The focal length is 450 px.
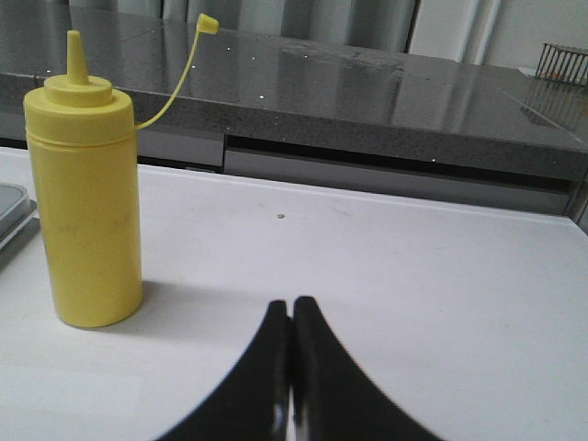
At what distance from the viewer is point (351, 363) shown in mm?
83

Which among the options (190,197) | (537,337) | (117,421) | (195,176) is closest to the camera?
(117,421)

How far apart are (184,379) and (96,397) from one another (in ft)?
0.178

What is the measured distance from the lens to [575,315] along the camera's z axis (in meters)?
0.421

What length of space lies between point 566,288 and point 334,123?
301 mm

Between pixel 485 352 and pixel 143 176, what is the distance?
16.48 inches

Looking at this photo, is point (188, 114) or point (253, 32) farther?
point (253, 32)

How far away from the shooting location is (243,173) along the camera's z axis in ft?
1.969

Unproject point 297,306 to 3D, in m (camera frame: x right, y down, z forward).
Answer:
(0.001, 0.024, 0.110)

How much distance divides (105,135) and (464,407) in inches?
11.65

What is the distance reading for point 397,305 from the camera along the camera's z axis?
15.82 inches

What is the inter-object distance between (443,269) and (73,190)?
348 mm

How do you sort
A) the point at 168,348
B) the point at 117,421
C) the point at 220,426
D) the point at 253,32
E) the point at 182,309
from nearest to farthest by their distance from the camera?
1. the point at 220,426
2. the point at 117,421
3. the point at 168,348
4. the point at 182,309
5. the point at 253,32

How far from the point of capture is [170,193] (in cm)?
53.0

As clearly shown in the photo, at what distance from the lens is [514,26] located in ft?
3.429

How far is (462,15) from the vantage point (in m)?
1.034

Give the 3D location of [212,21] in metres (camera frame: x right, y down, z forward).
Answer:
(-0.049, -0.117, 0.283)

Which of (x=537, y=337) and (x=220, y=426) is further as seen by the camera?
(x=537, y=337)

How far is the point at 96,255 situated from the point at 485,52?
103.4 centimetres

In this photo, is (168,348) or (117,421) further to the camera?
(168,348)

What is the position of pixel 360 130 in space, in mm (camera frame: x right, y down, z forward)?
(84, -95, 547)

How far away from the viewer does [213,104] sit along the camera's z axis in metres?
0.542

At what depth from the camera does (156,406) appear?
285mm
